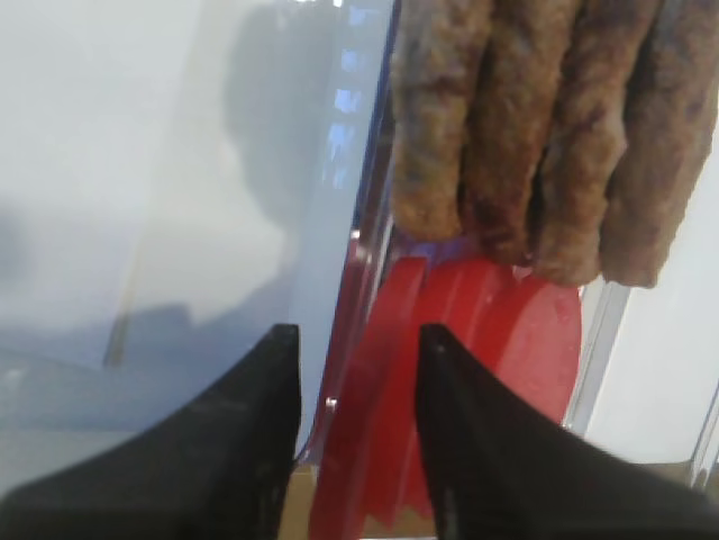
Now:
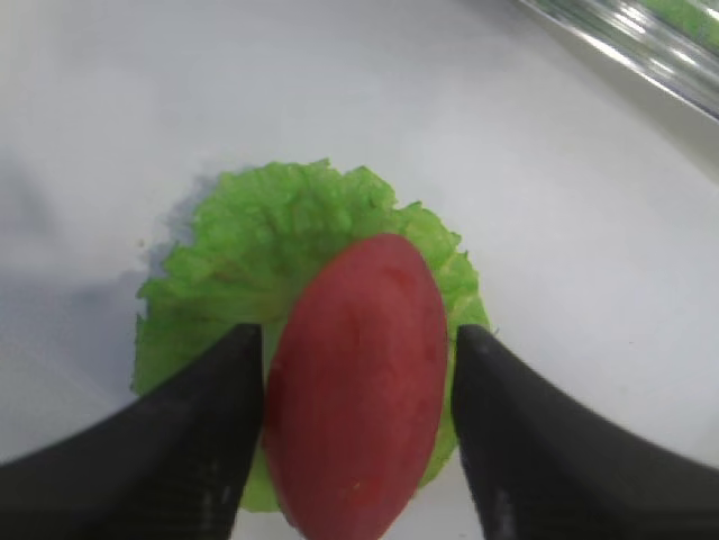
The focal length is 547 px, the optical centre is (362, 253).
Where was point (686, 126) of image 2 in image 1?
out of view
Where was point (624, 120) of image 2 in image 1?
out of view
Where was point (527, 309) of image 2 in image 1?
out of view
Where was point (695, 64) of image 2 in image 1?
out of view
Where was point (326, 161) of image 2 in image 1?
out of view
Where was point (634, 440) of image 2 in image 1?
on the gripper
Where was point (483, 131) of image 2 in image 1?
out of view
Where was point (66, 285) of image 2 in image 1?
out of view
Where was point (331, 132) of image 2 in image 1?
out of view
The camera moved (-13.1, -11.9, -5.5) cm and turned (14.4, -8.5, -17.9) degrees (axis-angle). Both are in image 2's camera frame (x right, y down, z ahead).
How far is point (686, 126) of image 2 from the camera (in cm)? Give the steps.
Match in image 1: out of view, so can't triangulate
Depth ≈ 20.4 cm
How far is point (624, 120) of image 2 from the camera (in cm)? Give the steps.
Match in image 1: out of view, so can't triangulate
Depth ≈ 20.5 cm
